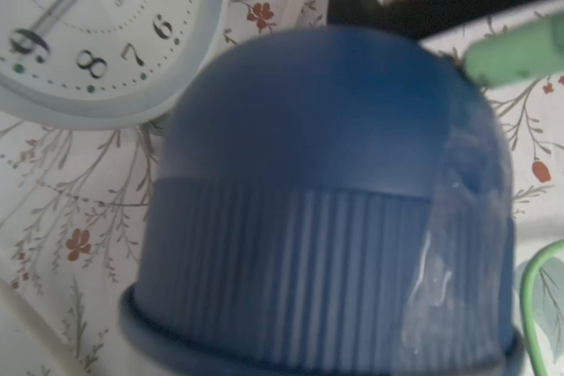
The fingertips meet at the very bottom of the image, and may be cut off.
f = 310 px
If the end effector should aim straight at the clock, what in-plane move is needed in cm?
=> Left by 7.4 centimetres, up by 9.0 centimetres
